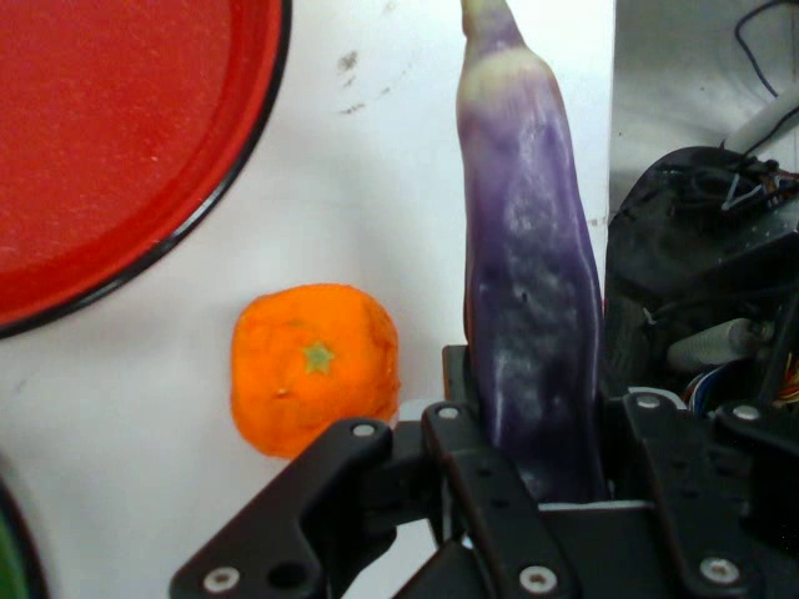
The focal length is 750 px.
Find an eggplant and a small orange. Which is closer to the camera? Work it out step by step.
Eggplant: pixel (529, 273), depth ≈ 16.6 cm
Small orange: pixel (313, 367), depth ≈ 22.5 cm
Depths: 16.6 < 22.5
Closer: eggplant
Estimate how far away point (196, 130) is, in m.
0.276
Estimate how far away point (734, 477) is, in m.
0.146
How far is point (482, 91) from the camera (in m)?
0.170
